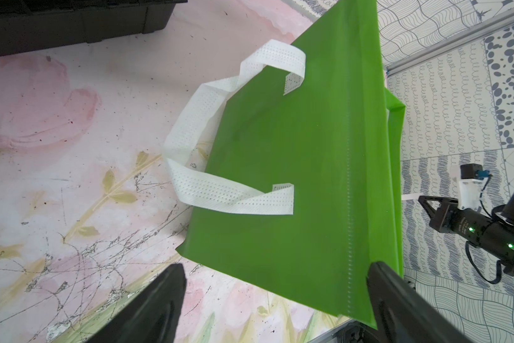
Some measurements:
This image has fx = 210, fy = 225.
Question: What's the remaining forward stroke to the white strap seen at (206,190)?
(A) 15 millimetres
(B) 147 millimetres
(C) 68 millimetres
(D) 32 millimetres
Answer: C

Question: I need to line up with the white strap seen at (206,190). How far sideways?
(A) left 53 millimetres
(B) right 53 millimetres
Answer: A

